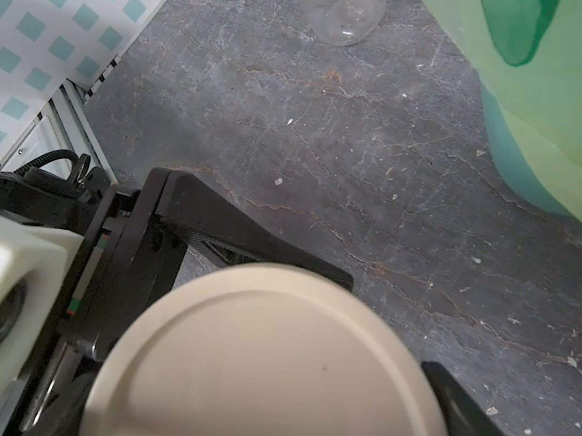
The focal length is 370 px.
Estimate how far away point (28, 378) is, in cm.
12.7
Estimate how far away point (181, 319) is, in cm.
8.2
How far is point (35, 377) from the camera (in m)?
0.131
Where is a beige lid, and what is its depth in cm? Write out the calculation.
Pixel: (265, 418)
Endpoints: (88, 399), (435, 399)
Size in the image = 435 - 88 = 347 px
Physical size: about 7.2 cm
Distance from the camera = focal length * physical size / size in the image = 370 * 7.2 / 347 = 7.7 cm
